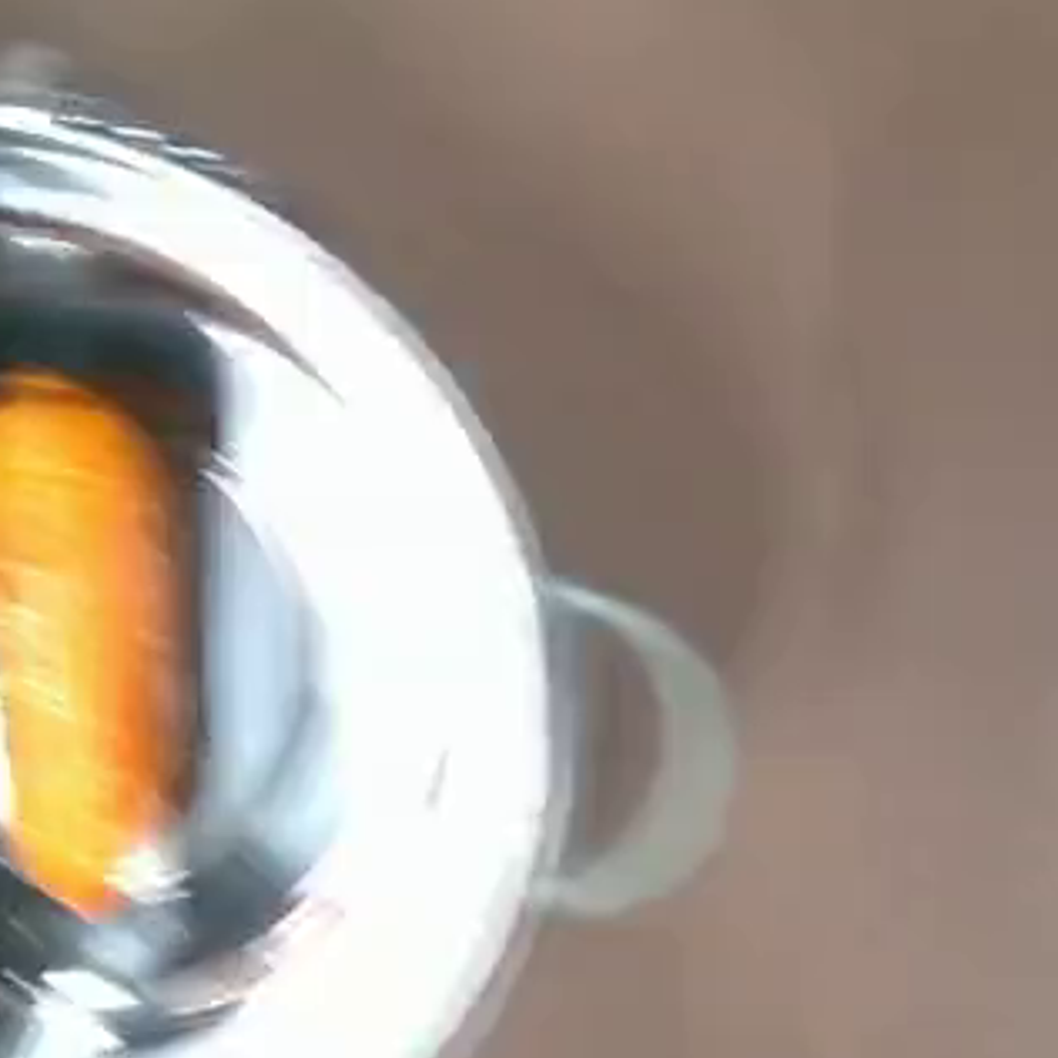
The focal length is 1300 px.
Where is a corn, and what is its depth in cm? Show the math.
Pixel: (65, 634)
Opposite edges: (37, 374), (112, 915)
Size in the image = √((112 - 37)² + (915 - 374)²) = 546 px
Actual size ≈ 14.5 cm
Depth = focal length · actual size / size in the image = 1300 · 14.5 / 546 = 34.5 cm
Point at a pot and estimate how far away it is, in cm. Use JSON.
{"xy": [413, 698], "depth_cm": 34.6}
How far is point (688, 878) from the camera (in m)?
0.411
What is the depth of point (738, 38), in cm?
37.6
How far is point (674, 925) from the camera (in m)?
0.413
